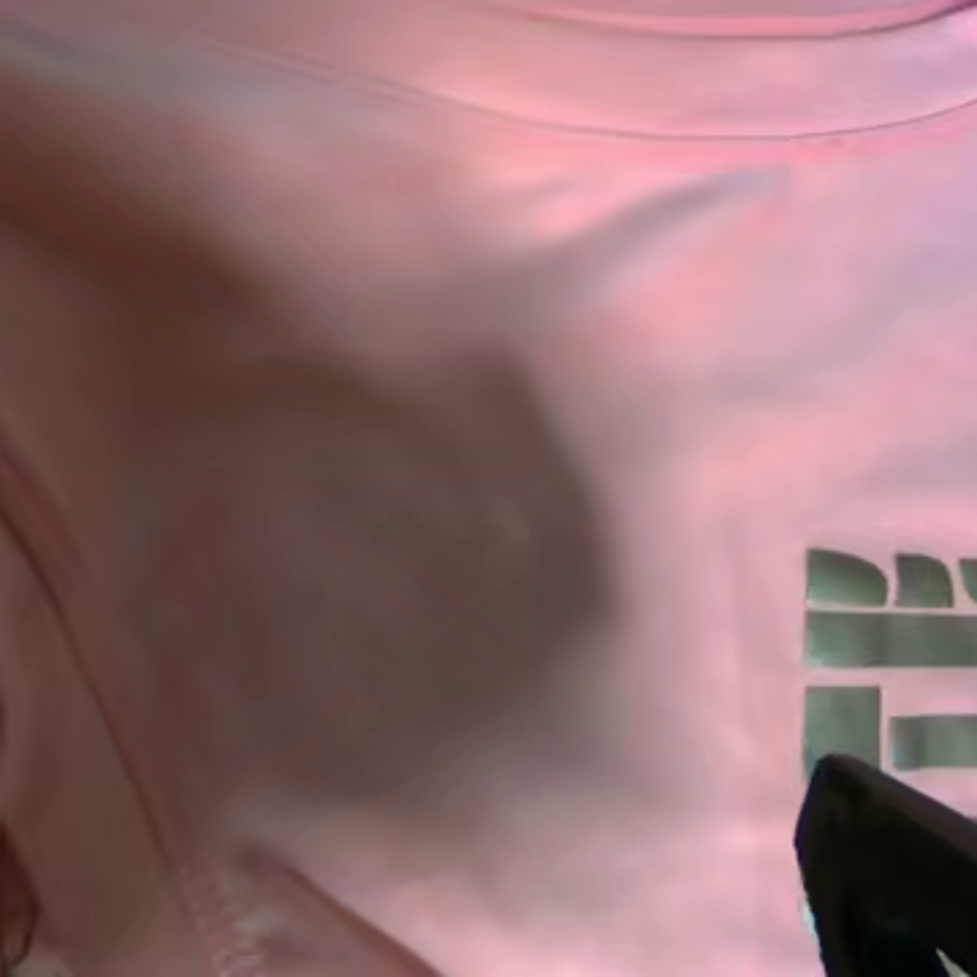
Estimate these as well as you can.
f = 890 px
lateral/vertical alignment correction for the T-shirt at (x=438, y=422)
(A) right 0.4 inches and down 1.1 inches
(B) right 0.4 inches and up 1.1 inches
=> B
Along the line the hand is pointing, how far ahead of the fingertips does the T-shirt lie?
(A) 0.9 inches
(B) 0.4 inches
(C) 1.7 inches
=> C
